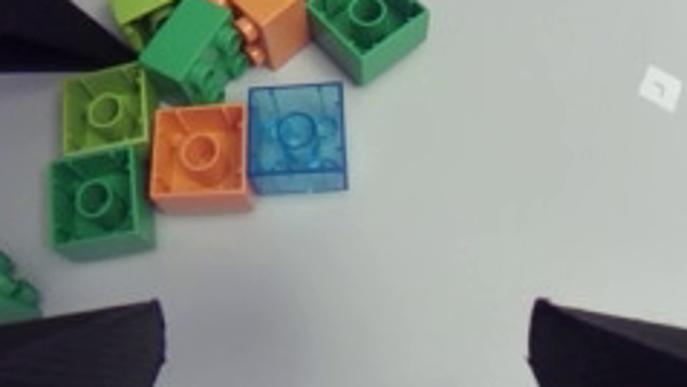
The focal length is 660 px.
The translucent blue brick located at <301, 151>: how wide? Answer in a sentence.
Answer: My estimate is 3.0cm.
